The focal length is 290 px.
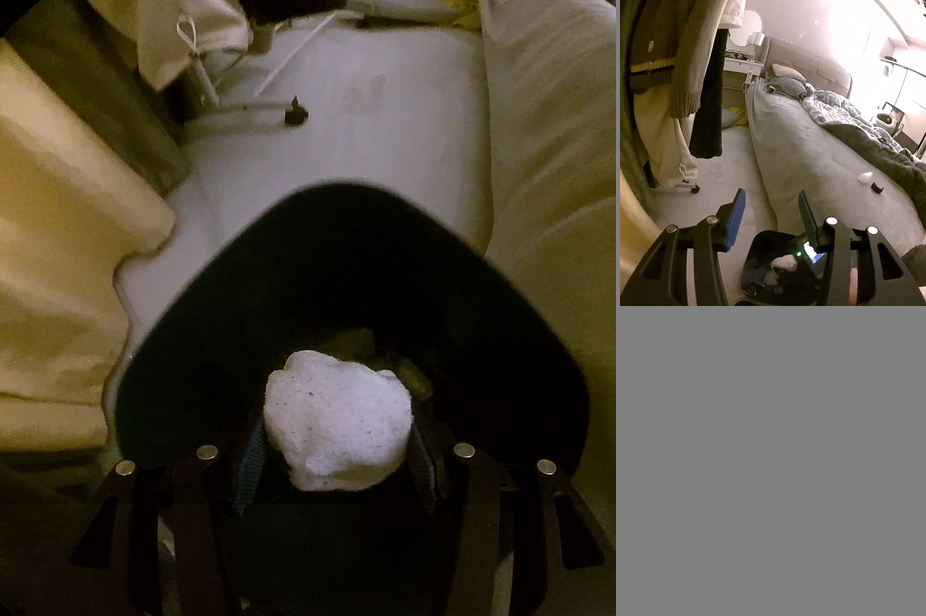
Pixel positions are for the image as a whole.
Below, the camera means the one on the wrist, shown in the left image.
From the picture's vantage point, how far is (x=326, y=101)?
1.752 feet

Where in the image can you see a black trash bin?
(336, 223)

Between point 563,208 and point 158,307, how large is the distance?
0.574 m

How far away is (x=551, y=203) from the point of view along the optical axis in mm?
152

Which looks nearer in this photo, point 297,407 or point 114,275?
point 297,407

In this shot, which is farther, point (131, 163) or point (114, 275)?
point (114, 275)

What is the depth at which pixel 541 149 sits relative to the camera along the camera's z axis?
172mm

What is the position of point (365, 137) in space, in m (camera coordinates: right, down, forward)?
(0.103, -0.331, 0.486)

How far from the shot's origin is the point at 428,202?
42.8 centimetres

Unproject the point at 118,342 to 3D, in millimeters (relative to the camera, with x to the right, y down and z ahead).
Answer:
(-366, 61, 469)

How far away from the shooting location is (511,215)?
238mm

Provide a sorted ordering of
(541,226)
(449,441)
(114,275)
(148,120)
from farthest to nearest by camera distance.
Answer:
(114,275) → (148,120) → (541,226) → (449,441)

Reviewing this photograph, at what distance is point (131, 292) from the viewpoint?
0.506 meters

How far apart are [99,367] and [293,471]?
21.18 inches

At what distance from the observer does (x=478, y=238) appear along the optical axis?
1.292 feet

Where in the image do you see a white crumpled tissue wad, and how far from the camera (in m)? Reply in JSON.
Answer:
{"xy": [336, 422], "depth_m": 0.086}

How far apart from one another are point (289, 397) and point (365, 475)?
37mm

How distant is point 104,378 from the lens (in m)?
0.470

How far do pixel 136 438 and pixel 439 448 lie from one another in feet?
0.504
